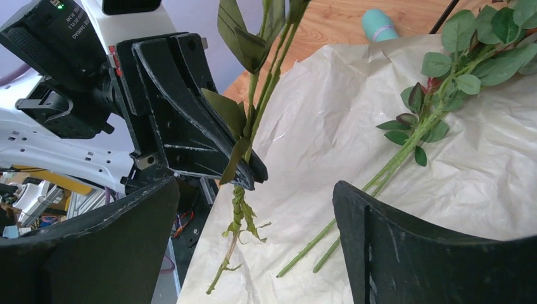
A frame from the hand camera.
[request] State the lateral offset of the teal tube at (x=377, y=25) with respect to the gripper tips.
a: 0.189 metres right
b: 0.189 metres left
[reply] a: 0.189 metres right
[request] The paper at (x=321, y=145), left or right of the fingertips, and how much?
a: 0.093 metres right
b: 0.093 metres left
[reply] a: 0.093 metres right
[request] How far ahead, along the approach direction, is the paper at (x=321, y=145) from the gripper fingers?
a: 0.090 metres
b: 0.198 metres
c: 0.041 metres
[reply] b: 0.198 metres
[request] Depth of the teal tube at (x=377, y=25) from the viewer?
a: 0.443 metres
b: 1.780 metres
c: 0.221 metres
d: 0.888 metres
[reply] a: 0.443 metres
